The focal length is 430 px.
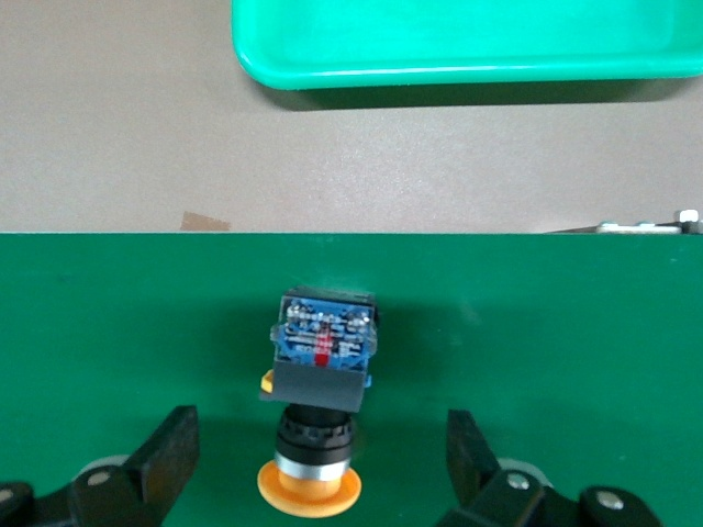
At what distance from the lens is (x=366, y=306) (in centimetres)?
15.5

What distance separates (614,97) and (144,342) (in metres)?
0.266

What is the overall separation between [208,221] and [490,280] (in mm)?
164

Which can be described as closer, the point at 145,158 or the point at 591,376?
the point at 591,376

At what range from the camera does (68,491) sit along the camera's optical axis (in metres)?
0.102

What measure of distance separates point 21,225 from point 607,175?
344mm

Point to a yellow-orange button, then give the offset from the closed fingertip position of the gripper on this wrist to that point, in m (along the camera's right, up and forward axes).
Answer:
(310, 494), offset (-0.005, -0.024, -0.009)

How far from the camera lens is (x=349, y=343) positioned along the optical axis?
15.0 cm

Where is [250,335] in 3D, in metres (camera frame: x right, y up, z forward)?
(-0.043, -0.029, 0.176)

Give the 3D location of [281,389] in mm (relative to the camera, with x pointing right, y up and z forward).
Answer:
(-25, -44, 149)

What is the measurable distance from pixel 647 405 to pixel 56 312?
24.8 cm

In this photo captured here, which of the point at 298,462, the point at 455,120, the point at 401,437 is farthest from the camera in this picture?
the point at 455,120

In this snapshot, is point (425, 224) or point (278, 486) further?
point (425, 224)

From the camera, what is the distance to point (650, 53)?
217 mm

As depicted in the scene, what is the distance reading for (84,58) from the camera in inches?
9.87

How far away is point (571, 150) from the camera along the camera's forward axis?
23.1cm

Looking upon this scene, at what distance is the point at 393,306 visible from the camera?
172 mm

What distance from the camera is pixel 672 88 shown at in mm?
226
